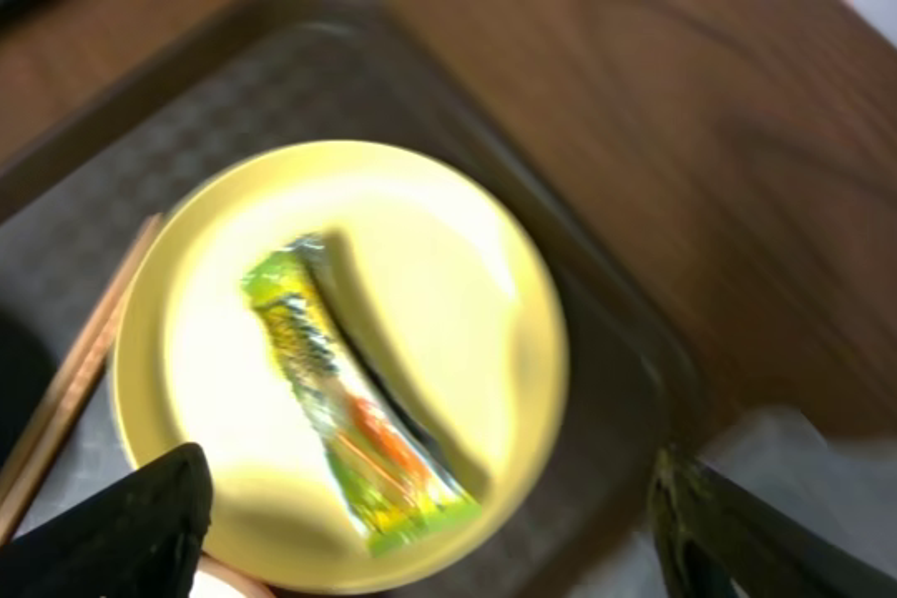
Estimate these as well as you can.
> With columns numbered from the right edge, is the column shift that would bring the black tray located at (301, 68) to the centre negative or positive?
negative
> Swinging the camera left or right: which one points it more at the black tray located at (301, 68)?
left
